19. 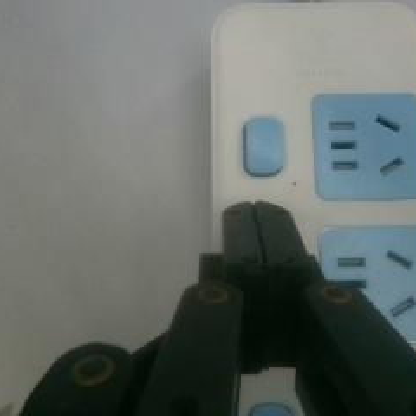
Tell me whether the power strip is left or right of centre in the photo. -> right
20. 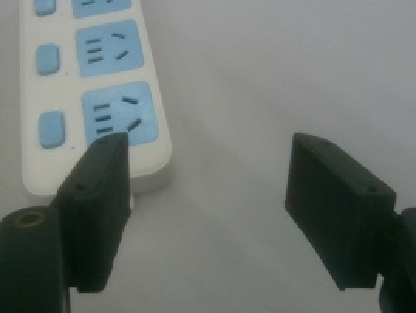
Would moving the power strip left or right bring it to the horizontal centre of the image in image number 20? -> right
